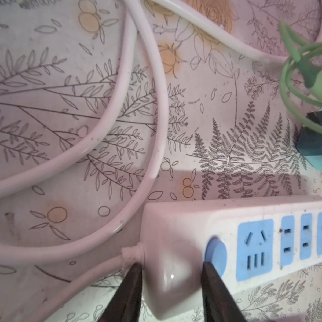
**Question:** Operator check: the blue button near (215, 254) left or right of TCP?
**Answer:** right

**Question:** Is the separation between the white power strip near (174, 223) and the tool tip below 1 cm? True or false?
**Answer:** false

**Question:** Let me know the depth of the blue button near (215, 254).
**Answer:** approximately 8.8 cm

